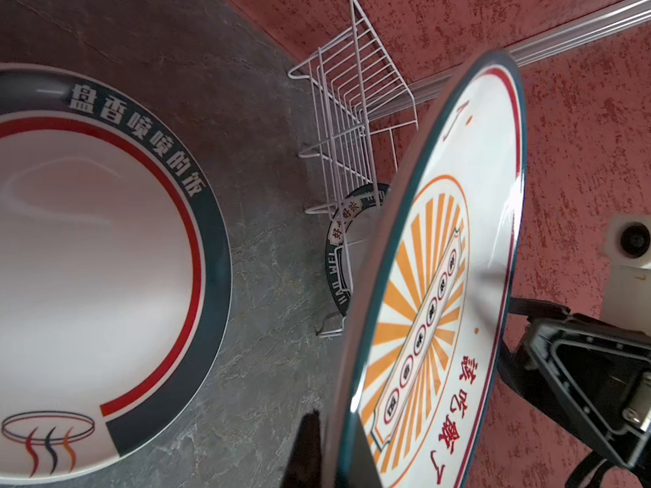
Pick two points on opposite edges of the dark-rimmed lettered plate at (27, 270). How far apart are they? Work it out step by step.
True size ≈ 18.6 cm
Edges: (27, 65), (27, 482)
Apparent size = 482 − 65 = 417 px
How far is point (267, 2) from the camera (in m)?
0.46
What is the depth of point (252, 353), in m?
0.34
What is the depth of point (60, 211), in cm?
20.7
